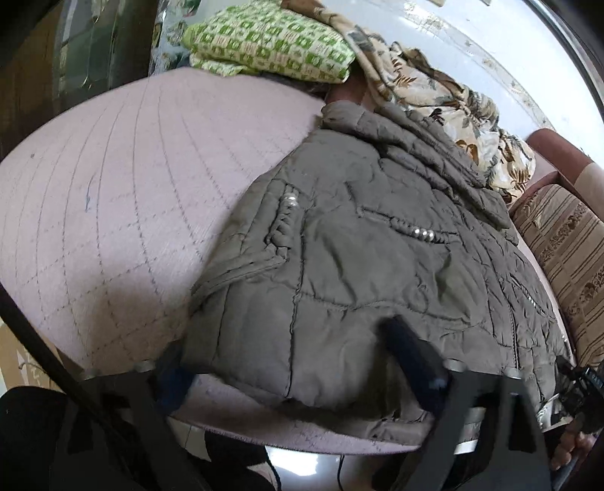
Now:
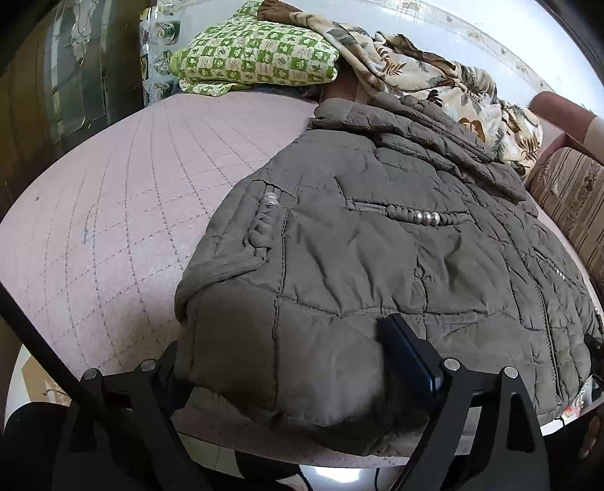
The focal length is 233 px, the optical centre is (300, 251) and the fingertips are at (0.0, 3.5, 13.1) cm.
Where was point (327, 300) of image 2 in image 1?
[341, 294]
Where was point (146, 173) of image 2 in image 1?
[155, 145]
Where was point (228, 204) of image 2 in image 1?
[251, 202]
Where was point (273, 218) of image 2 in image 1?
[293, 219]
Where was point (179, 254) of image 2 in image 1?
[194, 236]
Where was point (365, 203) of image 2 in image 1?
[373, 213]
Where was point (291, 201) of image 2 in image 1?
[308, 203]
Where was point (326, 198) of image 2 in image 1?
[338, 203]
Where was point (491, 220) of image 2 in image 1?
[476, 243]
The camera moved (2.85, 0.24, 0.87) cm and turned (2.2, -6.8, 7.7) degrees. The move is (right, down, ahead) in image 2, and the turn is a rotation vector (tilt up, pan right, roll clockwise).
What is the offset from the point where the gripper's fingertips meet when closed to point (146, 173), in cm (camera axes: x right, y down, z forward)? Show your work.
In image 1: (155, 145)
Lens distortion: significant, but it mostly cancels in the depth
Corrected for the turn = (155, 145) rotated by (-2.2, 6.8, -7.7) degrees = (182, 179)
Disparity in x = 182 - 146 = 36 px
Pixels from centre = 182 - 300 = -118 px
Depth = (focal length × move right - pixels from centre × move ahead) / disparity = (233 × 2.85 - (-118) × 0.87) / 36 = (664.05 - (-102.66)) / 36 = 766.71 / 36 = 21.3 cm
Right of the camera ≈ -17.6 cm
Down from the camera ≈ -8.9 cm
From the fingertips = (right, down, depth) - fingertips = (-17.6, -8.9, 21.3) - (0.0, 3.5, 13.1) = (-17.6, -12.4, 8.2) cm
Between the fingers? no
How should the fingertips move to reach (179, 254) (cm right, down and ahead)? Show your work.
In image 1: (194, 236)
Lens distortion: too large to triangulate
Depth ≈ 14.2 cm
Right of the camera ≈ -8.2 cm
Down from the camera ≈ 0.2 cm
From the fingertips = (right, down, depth) - fingertips = (-8.2, 0.2, 14.2) - (0.0, 3.5, 13.1) = (-8.2, -3.3, 1.1) cm
Between the fingers? no
